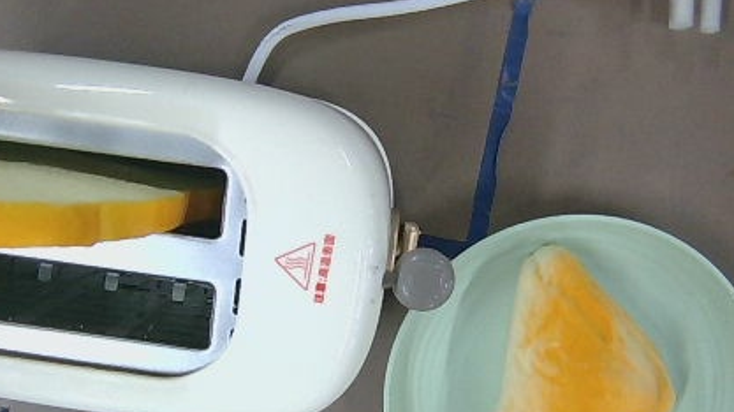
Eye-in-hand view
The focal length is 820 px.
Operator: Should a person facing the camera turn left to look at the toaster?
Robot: No.
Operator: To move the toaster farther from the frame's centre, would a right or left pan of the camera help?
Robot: Right.
